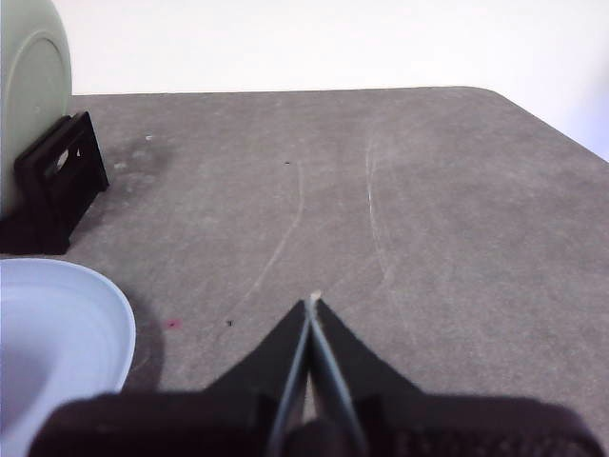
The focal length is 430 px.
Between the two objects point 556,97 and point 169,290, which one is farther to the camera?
point 556,97

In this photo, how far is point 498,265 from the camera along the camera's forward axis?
0.335m

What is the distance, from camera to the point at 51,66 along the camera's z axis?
341mm

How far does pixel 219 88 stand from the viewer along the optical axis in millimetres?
706

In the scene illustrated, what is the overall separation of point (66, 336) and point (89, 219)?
146mm

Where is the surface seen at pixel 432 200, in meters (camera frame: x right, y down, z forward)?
(0.118, -0.026, 0.419)

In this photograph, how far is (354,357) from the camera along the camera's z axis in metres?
0.092

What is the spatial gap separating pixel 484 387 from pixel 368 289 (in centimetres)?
9.8

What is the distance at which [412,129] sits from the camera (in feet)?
1.886

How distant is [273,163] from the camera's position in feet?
1.589

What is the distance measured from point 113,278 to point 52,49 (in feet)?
0.607

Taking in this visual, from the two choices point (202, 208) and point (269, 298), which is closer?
point (269, 298)

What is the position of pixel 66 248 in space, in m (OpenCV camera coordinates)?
(-0.196, 0.017, 0.344)

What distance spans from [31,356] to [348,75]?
2.015 feet

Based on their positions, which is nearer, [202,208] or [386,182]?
[202,208]

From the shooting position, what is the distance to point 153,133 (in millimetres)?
550

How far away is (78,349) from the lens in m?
0.258
